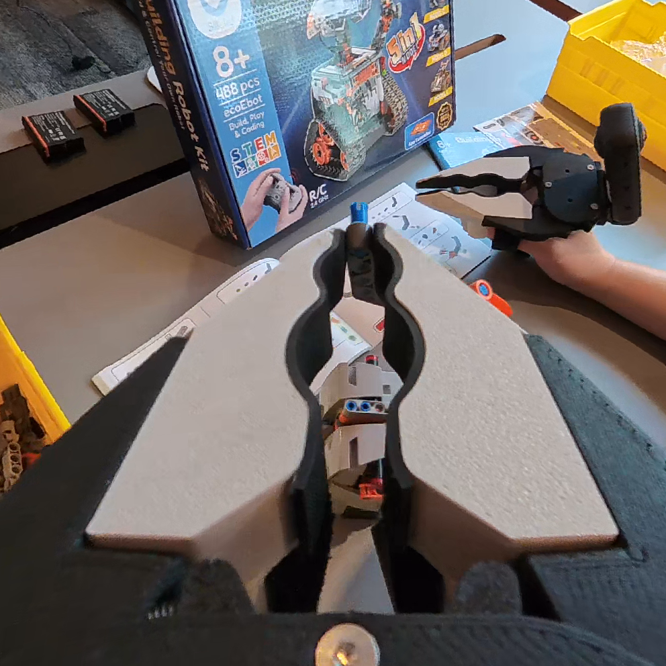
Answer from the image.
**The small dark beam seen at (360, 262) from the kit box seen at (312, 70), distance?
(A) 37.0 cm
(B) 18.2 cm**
A

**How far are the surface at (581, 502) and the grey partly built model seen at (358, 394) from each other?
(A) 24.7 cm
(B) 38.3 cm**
A

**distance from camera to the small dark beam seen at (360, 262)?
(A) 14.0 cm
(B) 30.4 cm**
A

